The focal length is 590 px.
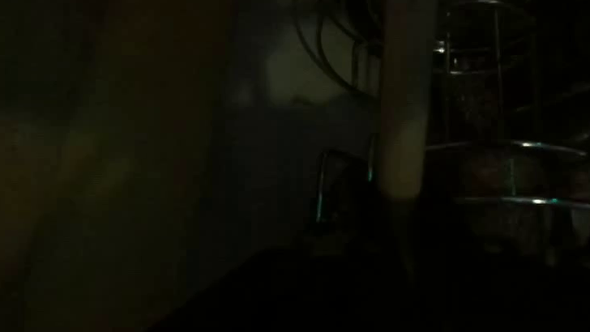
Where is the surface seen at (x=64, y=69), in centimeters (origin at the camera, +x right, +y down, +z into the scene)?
(-5.9, -2.5, 15.2)

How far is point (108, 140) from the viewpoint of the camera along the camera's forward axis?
15.7 centimetres

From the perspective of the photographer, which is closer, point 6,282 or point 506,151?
point 6,282

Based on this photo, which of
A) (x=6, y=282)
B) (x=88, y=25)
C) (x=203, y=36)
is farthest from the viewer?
(x=203, y=36)

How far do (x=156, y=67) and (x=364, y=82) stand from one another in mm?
246

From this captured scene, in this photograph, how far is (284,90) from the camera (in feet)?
1.19

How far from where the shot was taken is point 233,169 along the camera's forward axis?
0.33 m

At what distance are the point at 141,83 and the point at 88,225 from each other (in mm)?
42

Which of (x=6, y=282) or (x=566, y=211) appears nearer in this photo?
(x=6, y=282)

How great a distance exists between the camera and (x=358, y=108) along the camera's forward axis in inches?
15.68

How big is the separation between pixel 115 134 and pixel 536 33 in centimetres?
23.9

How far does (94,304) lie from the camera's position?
0.486 feet

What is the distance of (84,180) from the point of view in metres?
0.15

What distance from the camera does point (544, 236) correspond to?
0.21m

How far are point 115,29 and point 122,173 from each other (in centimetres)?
4.0

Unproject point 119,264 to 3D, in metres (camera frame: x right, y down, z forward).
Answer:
(-0.045, 0.025, 0.154)

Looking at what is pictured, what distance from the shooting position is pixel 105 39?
6.34 inches
